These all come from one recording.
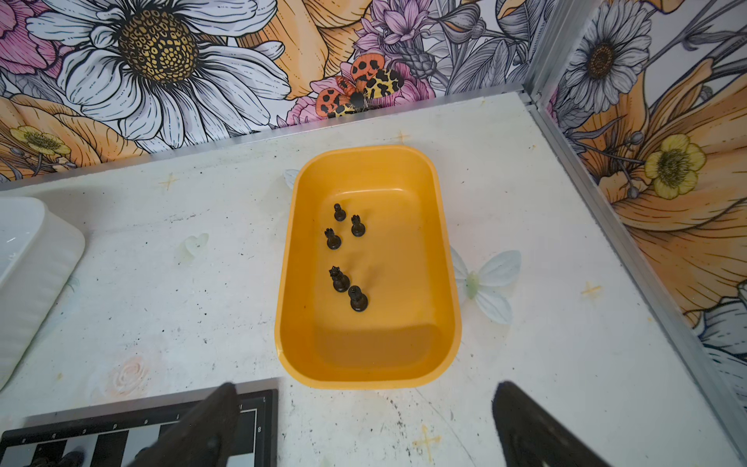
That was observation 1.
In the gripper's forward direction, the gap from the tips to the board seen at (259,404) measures 0.102 metres.
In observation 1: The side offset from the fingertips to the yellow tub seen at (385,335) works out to 0.022 metres to the right.
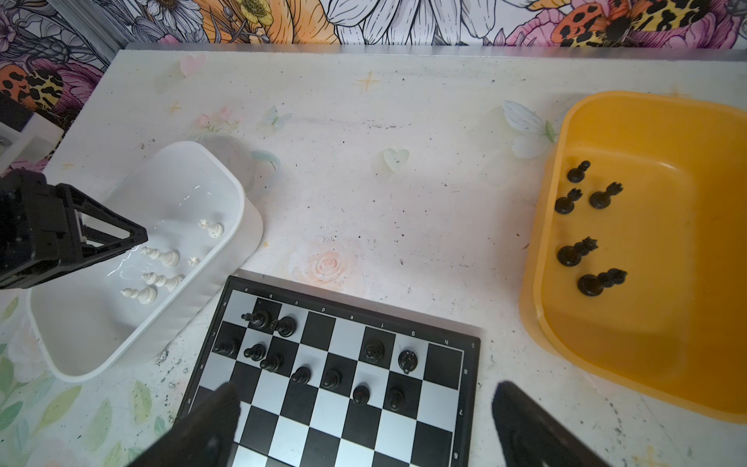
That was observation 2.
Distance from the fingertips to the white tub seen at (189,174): 0.378 metres.
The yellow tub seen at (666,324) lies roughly 0.312 metres from the fingertips.
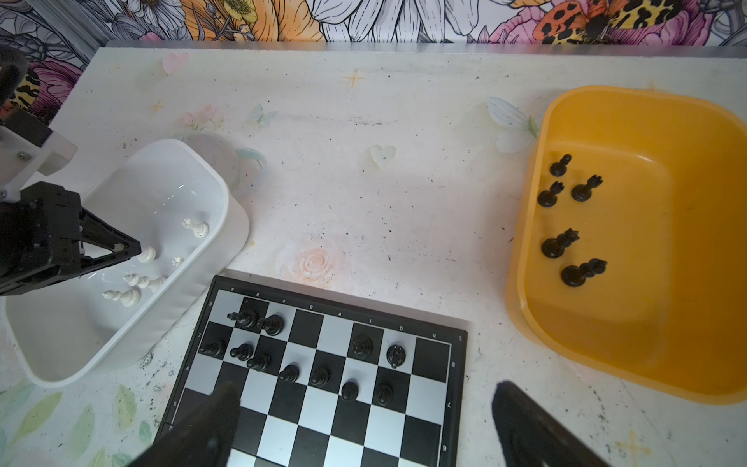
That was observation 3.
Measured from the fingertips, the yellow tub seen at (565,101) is 0.317 metres away.
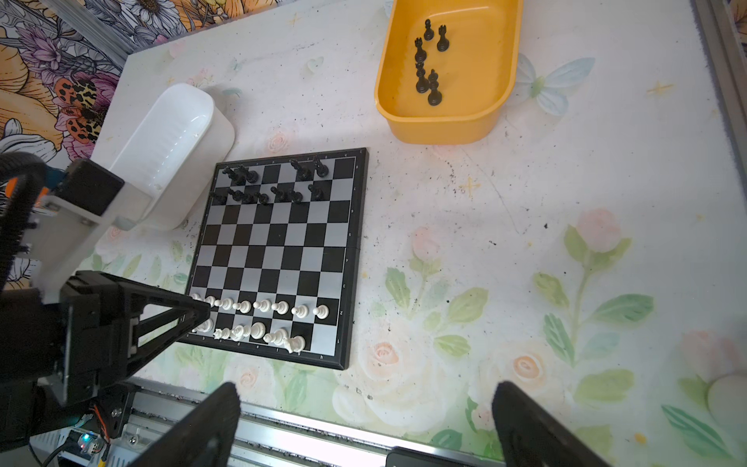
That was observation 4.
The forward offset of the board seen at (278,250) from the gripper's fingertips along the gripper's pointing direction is 0.278 metres.
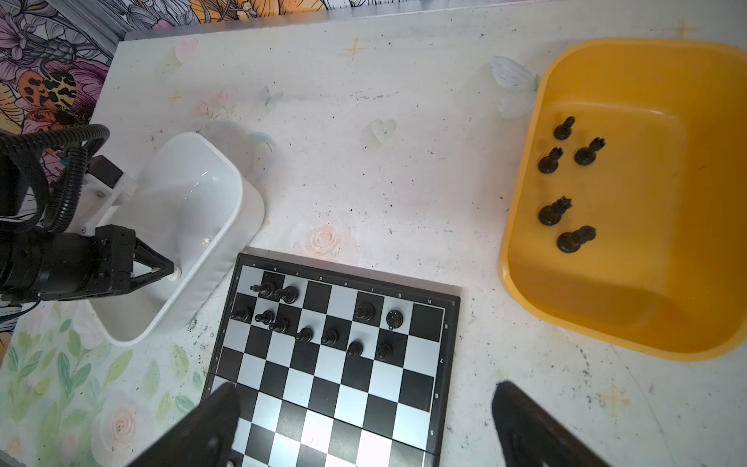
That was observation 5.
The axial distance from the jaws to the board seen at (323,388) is 0.130 metres.
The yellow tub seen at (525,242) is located 0.256 metres from the end effector's fingertips.
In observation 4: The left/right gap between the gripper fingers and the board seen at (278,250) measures 0.124 metres to the left.
